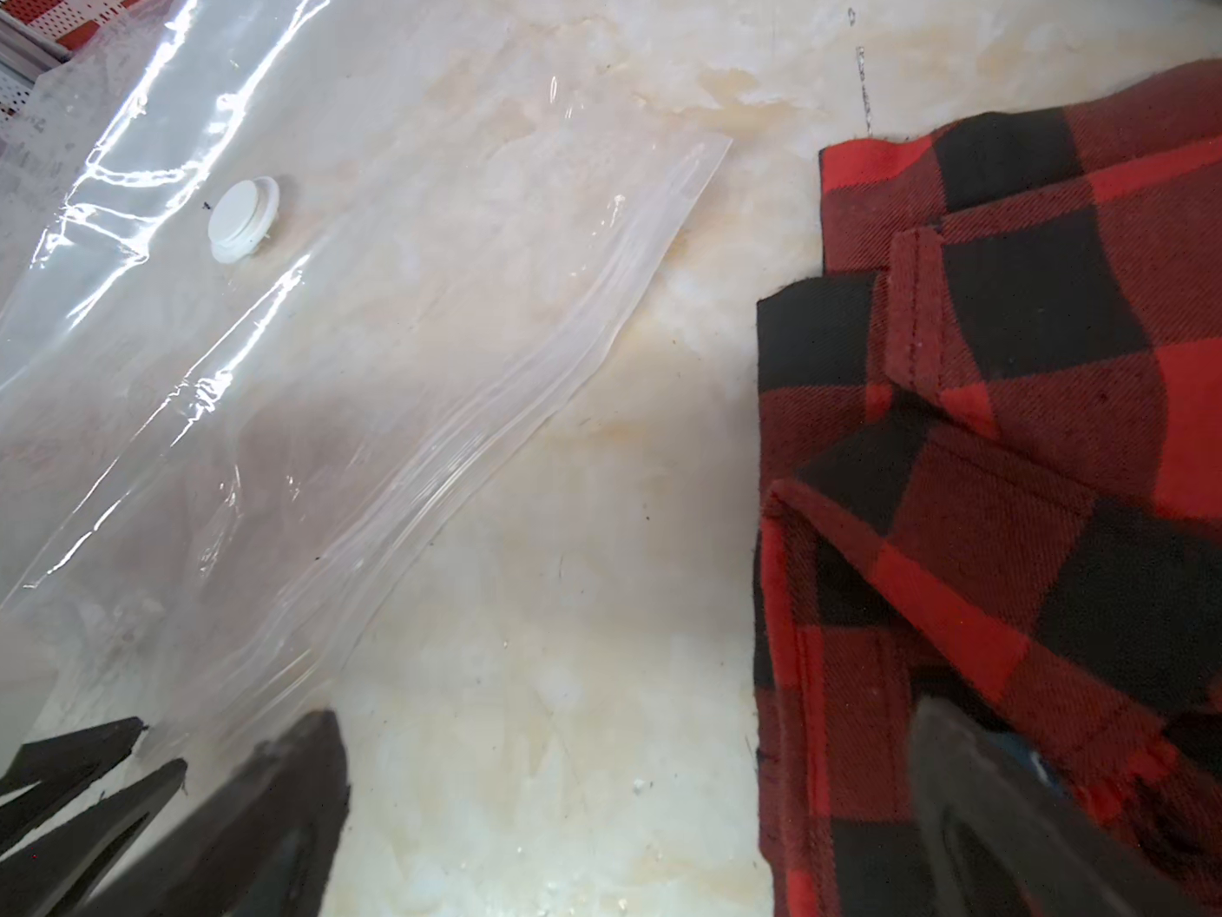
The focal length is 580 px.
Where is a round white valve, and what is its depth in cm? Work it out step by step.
Location: (241, 219)
Opposite edges: (212, 254), (272, 179)
Size in pixels = √((272 - 212)² + (254 - 179)²) = 96 px
Physical size ≈ 5.9 cm
Depth = focal length × physical size / size in pixels = 580 × 5.9 / 96 = 35.6 cm
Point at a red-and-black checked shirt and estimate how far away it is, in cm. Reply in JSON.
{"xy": [1103, 371], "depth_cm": 14.1}
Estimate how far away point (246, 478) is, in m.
0.298
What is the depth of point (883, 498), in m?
0.147
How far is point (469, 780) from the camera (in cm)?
20.5
